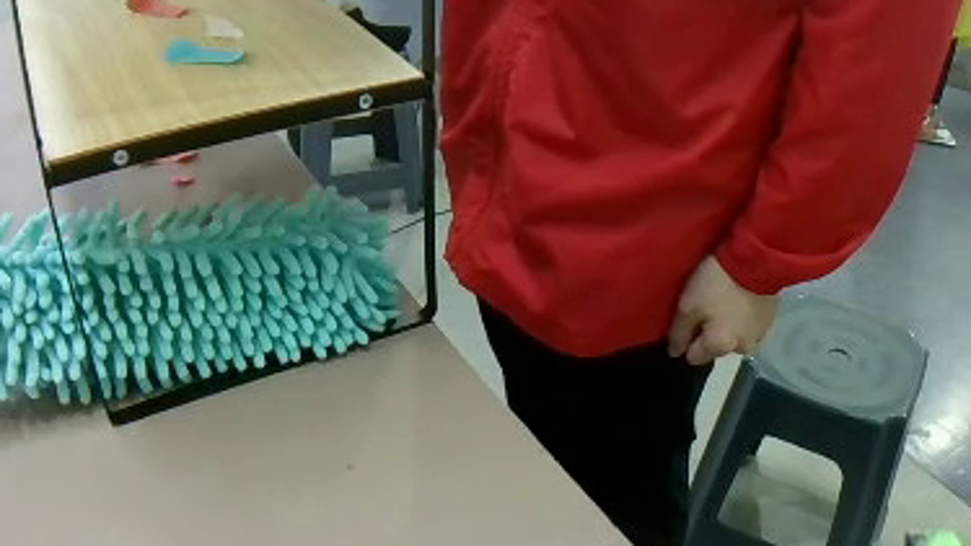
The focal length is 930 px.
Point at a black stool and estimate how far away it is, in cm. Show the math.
Location: (811, 433)
Endpoints: (712, 426), (891, 488)
Span in pixels = √((891 − 712)² + (488 − 426)²) = 189 px
Real span ≈ 27.5 cm
Depth = focal length × real span ÷ span in pixels = 930 × 27.5 ÷ 189 = 135.3 cm
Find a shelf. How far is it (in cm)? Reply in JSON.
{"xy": [179, 81], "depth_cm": 45.2}
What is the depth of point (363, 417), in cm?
49.9
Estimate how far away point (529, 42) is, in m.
0.619
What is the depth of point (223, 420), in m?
0.481
